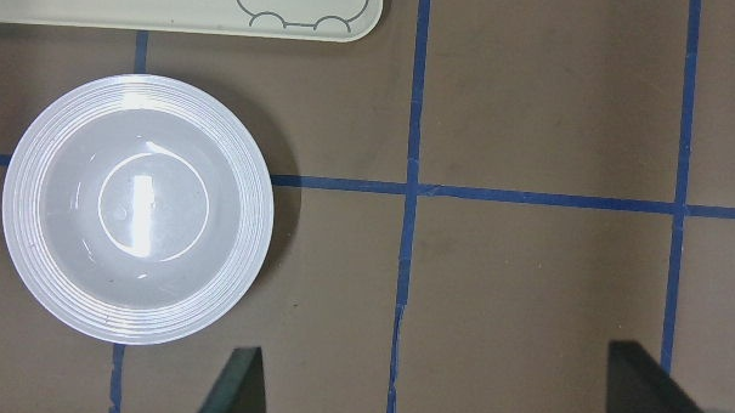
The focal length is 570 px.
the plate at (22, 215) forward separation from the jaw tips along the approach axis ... 12 in
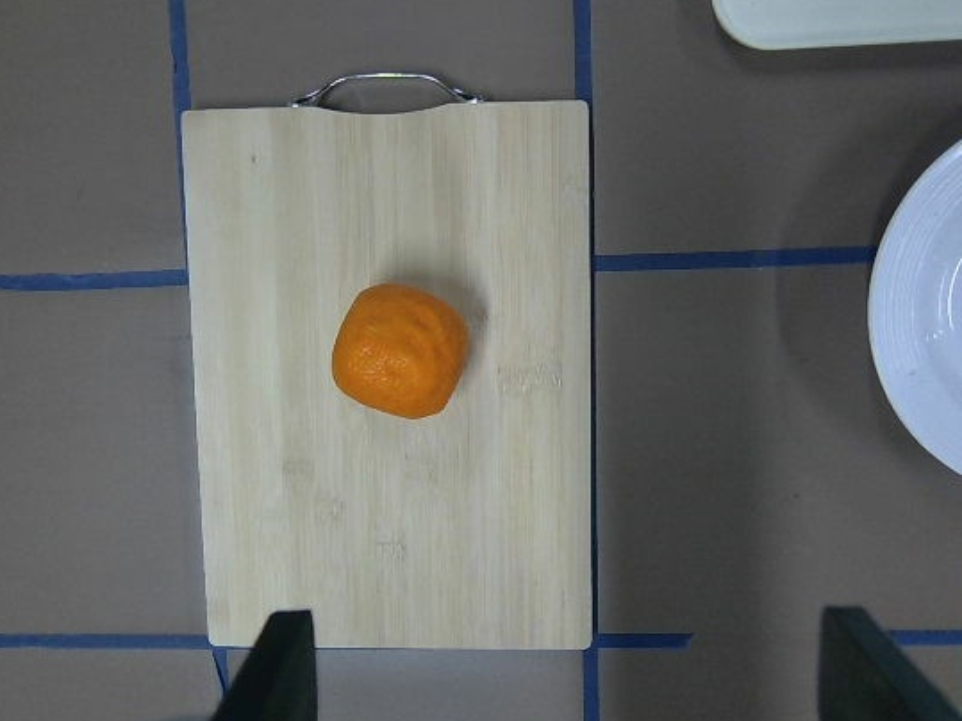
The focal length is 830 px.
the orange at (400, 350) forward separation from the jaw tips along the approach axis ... 11 in
